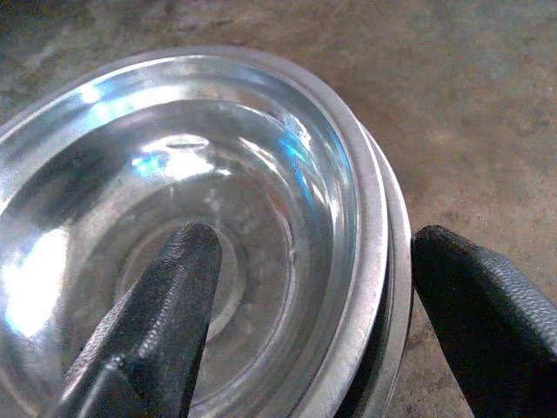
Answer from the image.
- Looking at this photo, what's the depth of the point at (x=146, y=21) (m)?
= 0.283
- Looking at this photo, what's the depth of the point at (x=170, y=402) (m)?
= 0.063
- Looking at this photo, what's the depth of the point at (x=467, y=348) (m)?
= 0.075
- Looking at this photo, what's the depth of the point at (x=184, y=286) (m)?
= 0.070
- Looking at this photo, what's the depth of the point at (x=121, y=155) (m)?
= 0.157
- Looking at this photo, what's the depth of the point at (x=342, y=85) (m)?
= 0.201
